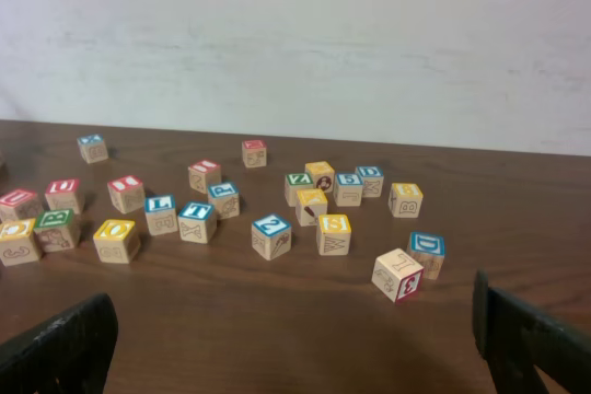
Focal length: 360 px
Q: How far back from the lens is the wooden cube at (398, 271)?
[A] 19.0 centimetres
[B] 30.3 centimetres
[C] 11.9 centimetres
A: [B] 30.3 centimetres
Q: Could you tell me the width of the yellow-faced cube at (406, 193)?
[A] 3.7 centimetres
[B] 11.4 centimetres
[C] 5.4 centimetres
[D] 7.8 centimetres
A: [A] 3.7 centimetres
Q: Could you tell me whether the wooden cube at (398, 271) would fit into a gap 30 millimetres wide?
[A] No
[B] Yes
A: [A] No
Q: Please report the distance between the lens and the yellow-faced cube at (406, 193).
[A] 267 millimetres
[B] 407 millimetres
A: [B] 407 millimetres
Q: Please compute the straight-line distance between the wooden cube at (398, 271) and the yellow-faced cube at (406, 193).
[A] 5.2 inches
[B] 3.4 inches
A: [A] 5.2 inches
